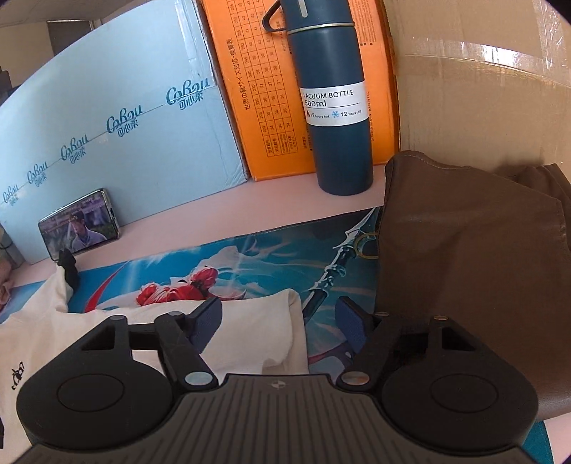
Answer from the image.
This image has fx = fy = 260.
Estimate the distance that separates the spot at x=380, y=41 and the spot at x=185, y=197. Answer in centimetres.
Around 31.5 centimetres.

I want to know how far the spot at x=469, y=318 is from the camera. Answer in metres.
Around 0.105 metres.

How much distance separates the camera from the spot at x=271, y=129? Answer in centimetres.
Around 30.5 centimetres.

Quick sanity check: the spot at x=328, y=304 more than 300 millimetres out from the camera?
Nope.

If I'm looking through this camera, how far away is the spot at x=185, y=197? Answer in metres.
Around 0.346 metres.

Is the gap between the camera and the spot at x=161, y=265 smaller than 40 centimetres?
Yep.

